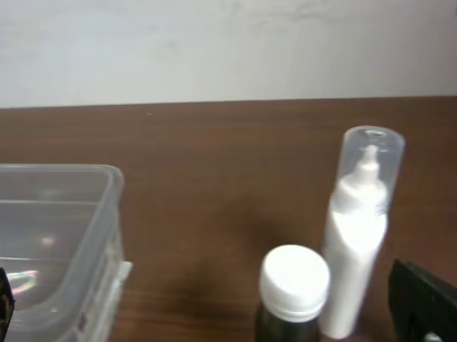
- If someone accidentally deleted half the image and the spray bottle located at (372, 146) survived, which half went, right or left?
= left
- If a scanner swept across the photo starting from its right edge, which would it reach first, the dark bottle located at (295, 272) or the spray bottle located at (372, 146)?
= the spray bottle
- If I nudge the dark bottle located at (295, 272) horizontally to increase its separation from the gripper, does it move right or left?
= right
